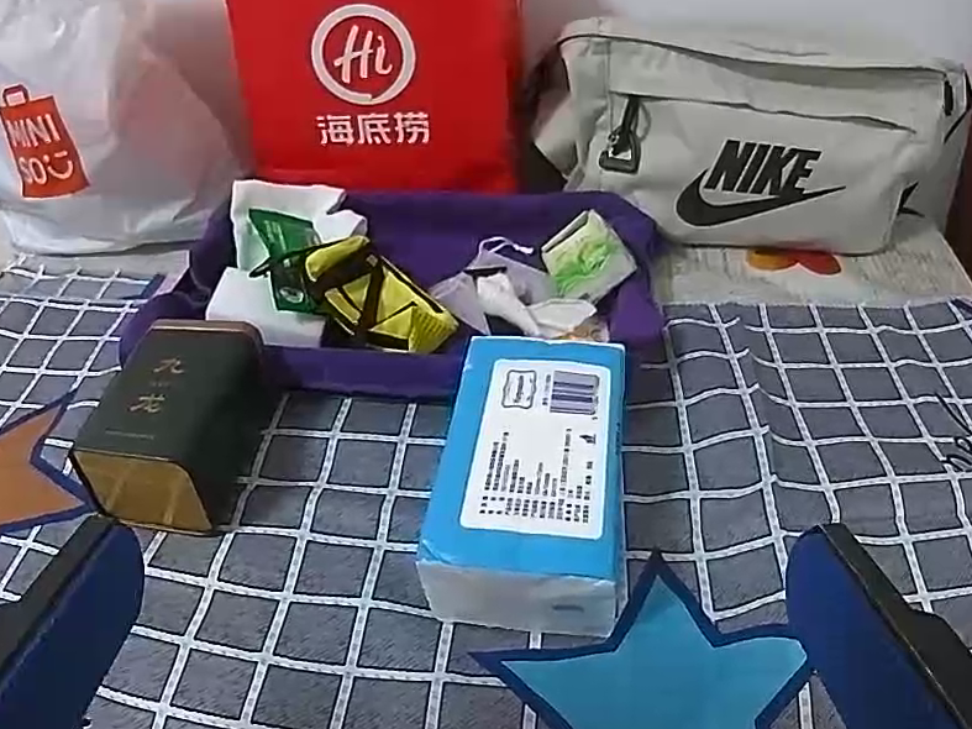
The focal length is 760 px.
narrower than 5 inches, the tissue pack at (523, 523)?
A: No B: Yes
B
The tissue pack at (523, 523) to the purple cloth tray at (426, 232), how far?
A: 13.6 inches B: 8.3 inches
A
